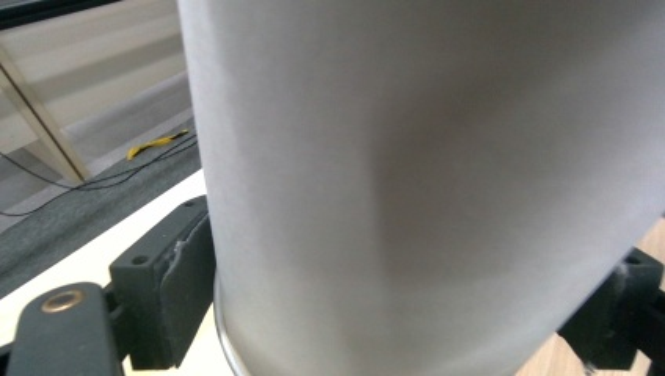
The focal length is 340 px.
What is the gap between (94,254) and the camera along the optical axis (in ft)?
1.312

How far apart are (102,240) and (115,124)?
4.798 feet

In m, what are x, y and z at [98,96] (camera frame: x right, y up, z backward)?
(-0.903, 0.354, -1.299)

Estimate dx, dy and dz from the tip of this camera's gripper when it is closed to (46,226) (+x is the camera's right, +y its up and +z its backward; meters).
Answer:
(-1.023, -0.128, -1.080)

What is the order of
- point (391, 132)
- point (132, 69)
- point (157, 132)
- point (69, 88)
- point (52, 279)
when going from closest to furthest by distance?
point (391, 132) < point (52, 279) < point (69, 88) < point (132, 69) < point (157, 132)

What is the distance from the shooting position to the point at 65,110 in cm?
121.9

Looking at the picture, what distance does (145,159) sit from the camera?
57.67 inches

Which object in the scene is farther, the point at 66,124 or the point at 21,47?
the point at 66,124

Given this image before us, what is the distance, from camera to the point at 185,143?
5.118 feet

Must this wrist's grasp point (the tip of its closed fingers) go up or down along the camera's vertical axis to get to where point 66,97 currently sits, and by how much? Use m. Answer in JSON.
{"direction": "up", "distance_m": 0.331}

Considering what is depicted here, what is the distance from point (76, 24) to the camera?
113.6cm

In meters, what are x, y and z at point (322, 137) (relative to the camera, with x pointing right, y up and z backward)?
(-0.001, 0.006, -0.042)

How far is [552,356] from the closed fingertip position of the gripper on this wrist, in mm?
343

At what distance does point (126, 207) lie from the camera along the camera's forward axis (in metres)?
1.270

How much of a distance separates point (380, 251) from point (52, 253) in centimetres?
143.5

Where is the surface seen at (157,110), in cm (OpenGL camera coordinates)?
(-89.4, 39.8, -172.7)

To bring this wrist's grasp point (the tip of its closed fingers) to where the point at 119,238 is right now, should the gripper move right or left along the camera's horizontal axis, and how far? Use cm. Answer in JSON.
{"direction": "left", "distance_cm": 27.2}

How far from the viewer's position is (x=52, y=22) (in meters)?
1.082

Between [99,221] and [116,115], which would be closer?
[99,221]

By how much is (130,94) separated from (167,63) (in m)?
0.212

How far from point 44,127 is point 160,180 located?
16.21 inches

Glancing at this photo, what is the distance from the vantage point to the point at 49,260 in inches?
43.08

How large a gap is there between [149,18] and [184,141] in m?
0.518

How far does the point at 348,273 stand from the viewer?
52 mm

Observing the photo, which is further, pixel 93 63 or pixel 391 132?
pixel 93 63

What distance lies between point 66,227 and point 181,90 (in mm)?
976

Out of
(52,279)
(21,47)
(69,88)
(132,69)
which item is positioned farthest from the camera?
(132,69)
